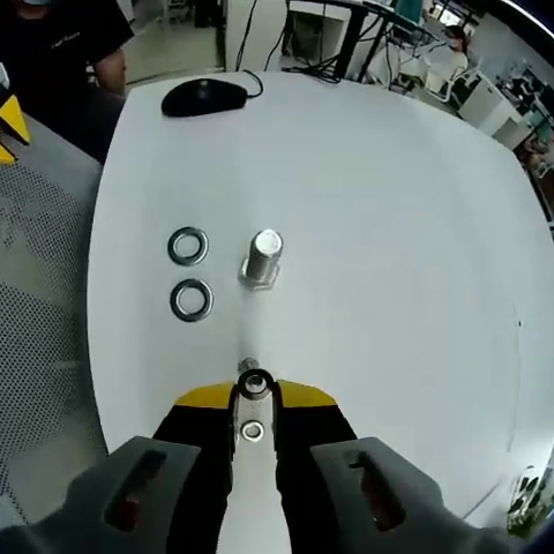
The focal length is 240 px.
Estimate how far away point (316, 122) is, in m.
0.262
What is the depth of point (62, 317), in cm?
19.5
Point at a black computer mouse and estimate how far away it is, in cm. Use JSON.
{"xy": [197, 97], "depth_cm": 23.7}
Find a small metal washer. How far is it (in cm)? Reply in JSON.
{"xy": [187, 231], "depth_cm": 21.0}
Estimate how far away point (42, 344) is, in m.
0.167
